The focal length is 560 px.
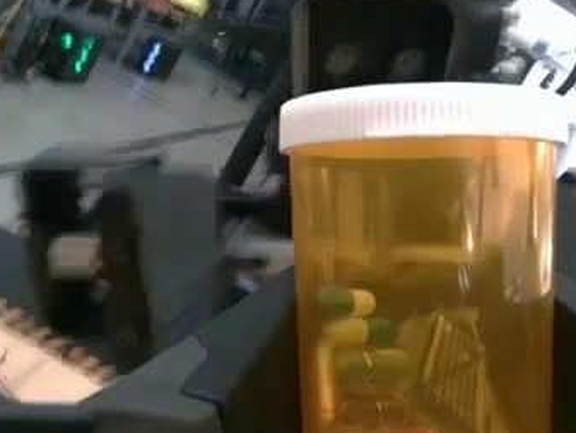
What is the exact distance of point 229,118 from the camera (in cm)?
587.9

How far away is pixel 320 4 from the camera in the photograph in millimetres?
141

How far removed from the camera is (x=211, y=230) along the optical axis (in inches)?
5.22

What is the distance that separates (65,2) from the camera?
441.4cm

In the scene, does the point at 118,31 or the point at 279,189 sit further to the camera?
the point at 118,31

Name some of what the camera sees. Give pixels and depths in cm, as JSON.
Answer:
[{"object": "orange medicine bottle", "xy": [424, 293], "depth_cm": 7.6}]

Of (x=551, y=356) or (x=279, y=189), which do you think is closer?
(x=551, y=356)

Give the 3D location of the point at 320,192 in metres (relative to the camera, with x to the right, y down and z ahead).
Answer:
(0.005, -0.004, 0.082)

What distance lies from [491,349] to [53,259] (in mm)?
122

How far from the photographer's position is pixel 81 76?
4706 millimetres

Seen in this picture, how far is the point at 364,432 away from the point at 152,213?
2.95 inches

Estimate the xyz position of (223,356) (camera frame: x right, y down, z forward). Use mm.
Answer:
(-8, 17, 71)

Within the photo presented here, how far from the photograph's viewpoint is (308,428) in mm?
87

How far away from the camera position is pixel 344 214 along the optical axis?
0.260 feet

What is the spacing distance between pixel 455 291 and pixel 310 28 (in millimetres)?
93

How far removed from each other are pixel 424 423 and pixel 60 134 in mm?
3907

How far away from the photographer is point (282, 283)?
9.8 cm
